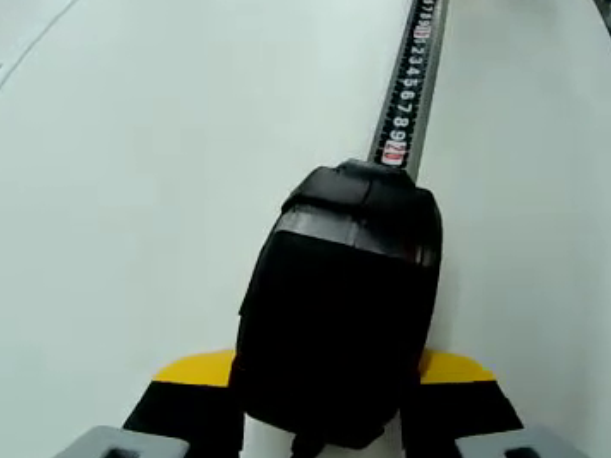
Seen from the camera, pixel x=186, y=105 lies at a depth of 216mm.
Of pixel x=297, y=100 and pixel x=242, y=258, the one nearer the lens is pixel x=242, y=258.
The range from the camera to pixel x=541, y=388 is 134mm.
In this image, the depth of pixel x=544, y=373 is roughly 137mm.
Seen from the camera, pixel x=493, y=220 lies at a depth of 167mm.
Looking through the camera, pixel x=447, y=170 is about 180mm away.
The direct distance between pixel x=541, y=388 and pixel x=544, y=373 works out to 8mm.
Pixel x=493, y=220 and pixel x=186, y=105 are 195mm apart.
